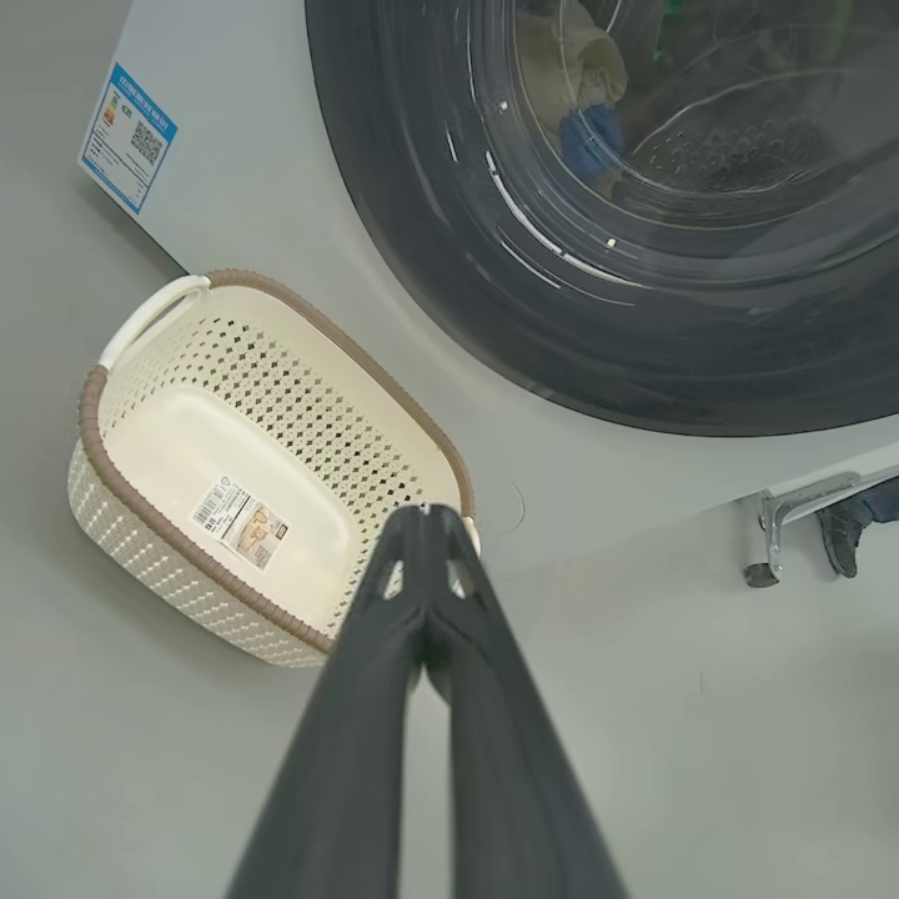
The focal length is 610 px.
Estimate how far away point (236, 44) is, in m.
0.427
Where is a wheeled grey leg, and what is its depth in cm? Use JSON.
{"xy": [803, 501], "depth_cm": 127.3}
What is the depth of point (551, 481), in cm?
57.0
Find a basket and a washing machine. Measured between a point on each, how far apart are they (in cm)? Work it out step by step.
Basket: at (254, 453), depth ≈ 57.8 cm
Washing machine: at (742, 247), depth ≈ 41.2 cm
Difference in the image plane ≈ 40.5 cm
Depth difference = 57.8 - 41.2 = 16.6 cm
Total distance = √(difference in the image plane² + depth difference²) = √(40.5² + 16.6²) = 43.8 cm
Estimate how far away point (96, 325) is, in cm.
53.6
